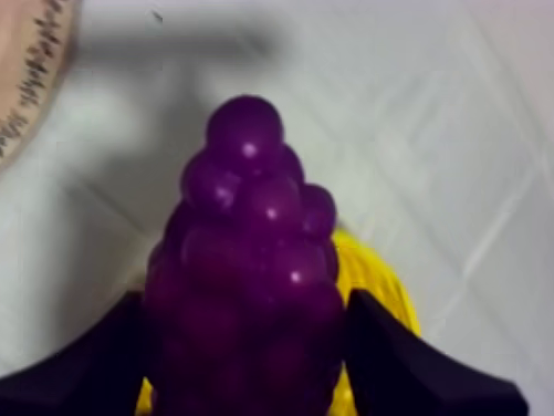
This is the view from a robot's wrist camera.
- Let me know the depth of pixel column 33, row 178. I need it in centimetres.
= 29
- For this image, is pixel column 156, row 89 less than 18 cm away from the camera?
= No.
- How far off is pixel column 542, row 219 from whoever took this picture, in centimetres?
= 46
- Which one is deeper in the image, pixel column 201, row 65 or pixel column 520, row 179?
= pixel column 520, row 179
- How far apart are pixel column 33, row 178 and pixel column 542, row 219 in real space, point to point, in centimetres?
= 54
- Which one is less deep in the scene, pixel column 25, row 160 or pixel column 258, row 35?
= pixel column 25, row 160
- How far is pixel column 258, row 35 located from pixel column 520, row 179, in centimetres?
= 33
